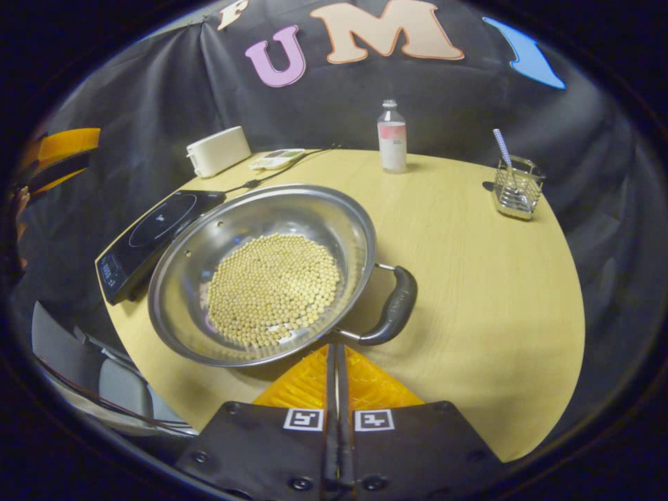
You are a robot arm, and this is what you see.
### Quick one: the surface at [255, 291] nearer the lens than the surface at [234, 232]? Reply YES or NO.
YES

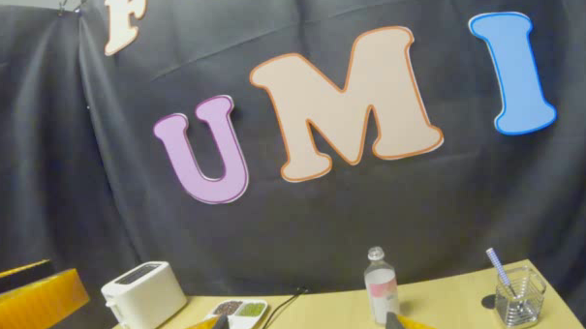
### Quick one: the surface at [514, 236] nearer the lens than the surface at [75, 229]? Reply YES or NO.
YES

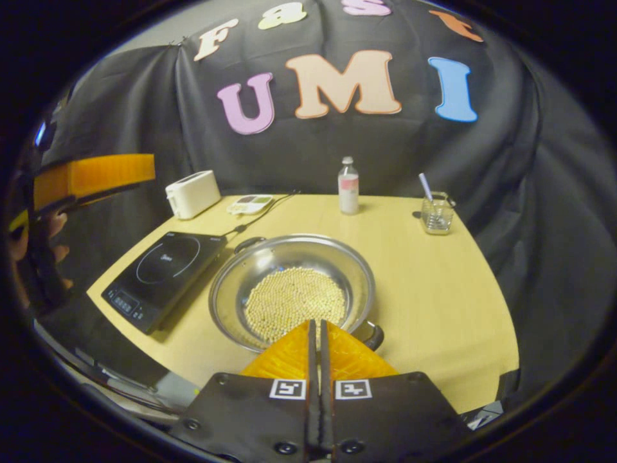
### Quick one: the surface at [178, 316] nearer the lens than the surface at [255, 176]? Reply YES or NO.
YES

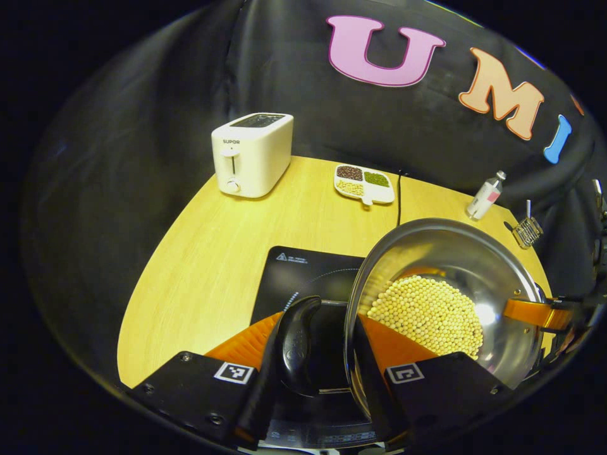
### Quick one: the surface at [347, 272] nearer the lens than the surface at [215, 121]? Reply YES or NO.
YES

